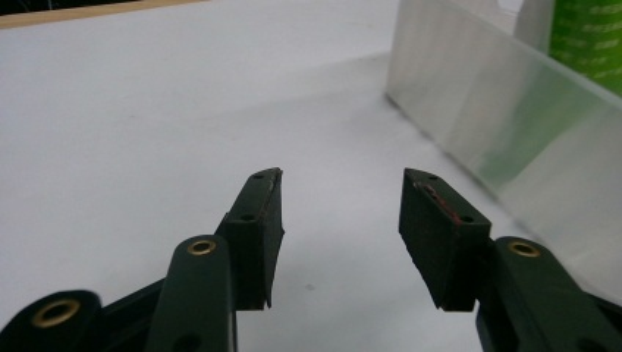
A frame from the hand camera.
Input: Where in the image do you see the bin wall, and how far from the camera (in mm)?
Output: (505, 110), 170 mm
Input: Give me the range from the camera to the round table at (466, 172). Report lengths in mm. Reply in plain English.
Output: I'd need a view that shows the round table, and this one doesn't.
